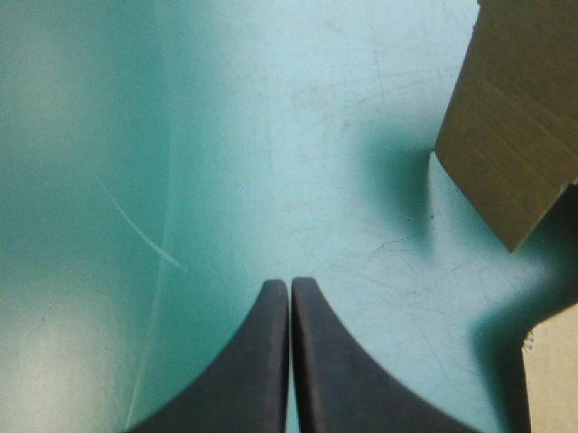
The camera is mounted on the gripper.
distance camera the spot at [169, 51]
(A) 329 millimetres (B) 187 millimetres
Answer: (A) 329 millimetres
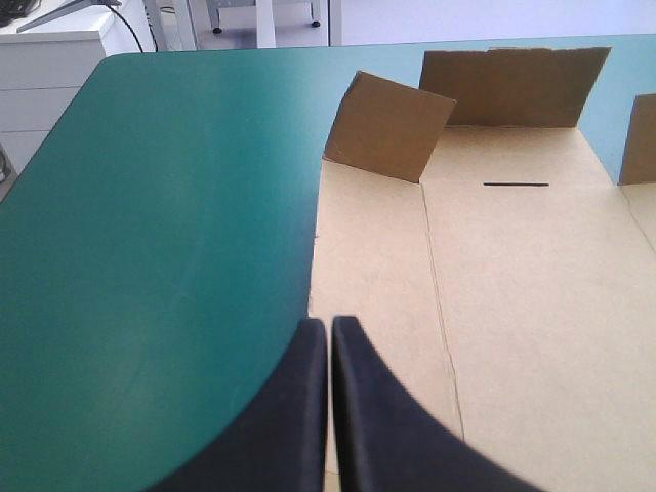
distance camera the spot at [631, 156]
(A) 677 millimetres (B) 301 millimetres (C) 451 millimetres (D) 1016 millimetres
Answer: (C) 451 millimetres
